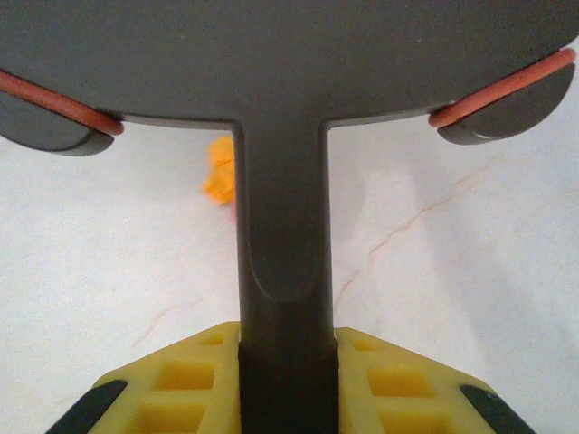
Determine the distance from the surface at [498, 106] to the surface at [572, 290]. [centimetres] roughly 21.1 centimeters
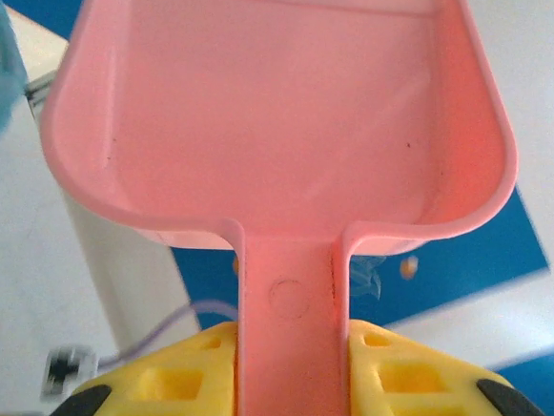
Determine the distance from the surface at [477, 379] to the surface at [250, 353]. [centimetres] roughly 4.4 centimeters
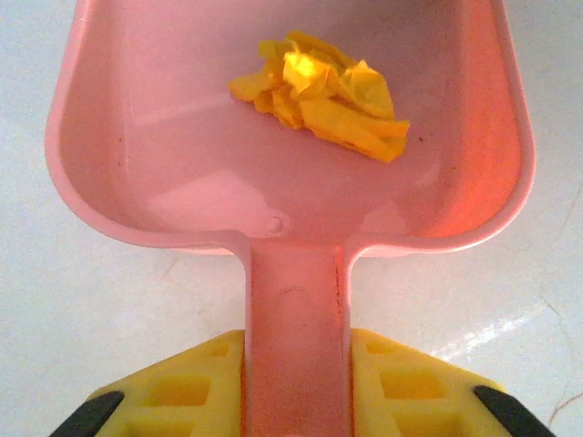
Determine the distance from the surface at [456, 376] to the surface at [278, 262]. [centimetres] roughly 4.5 centimeters
